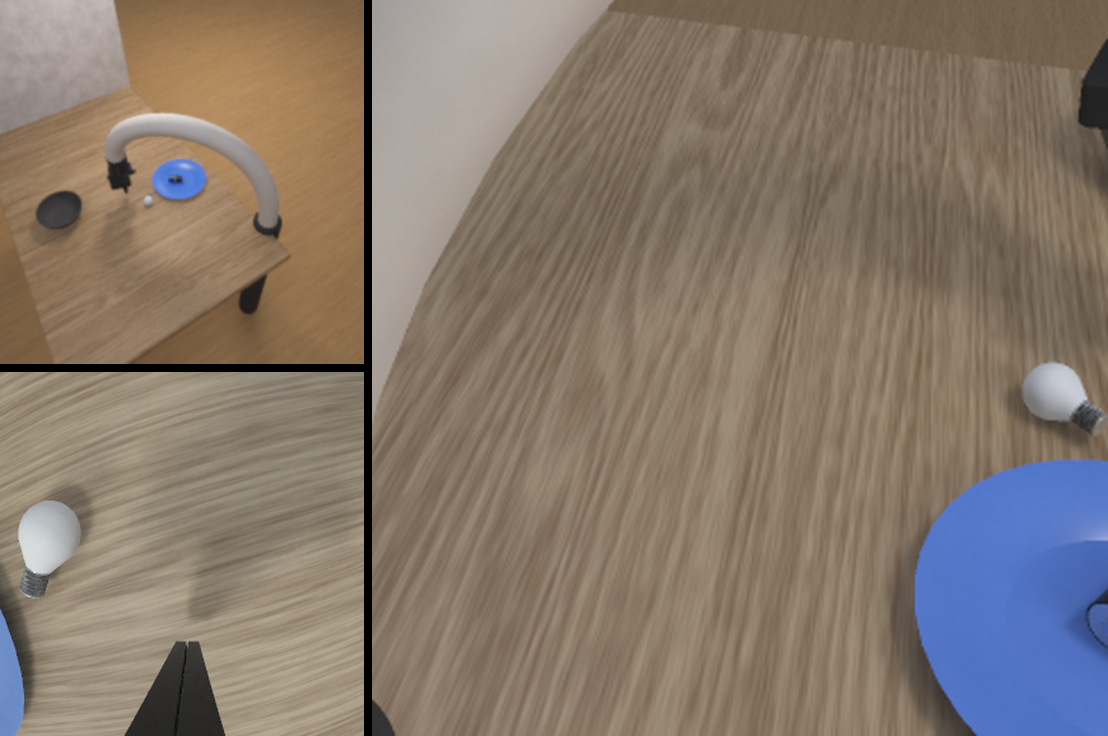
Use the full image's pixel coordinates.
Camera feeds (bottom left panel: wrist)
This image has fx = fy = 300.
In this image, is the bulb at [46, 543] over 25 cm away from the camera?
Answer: no
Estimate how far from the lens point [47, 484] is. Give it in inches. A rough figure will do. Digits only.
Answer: 6
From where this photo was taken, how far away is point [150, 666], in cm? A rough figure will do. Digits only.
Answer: 16
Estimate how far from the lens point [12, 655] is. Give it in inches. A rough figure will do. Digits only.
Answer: 6
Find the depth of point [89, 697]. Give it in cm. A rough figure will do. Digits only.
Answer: 16
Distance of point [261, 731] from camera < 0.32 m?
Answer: yes
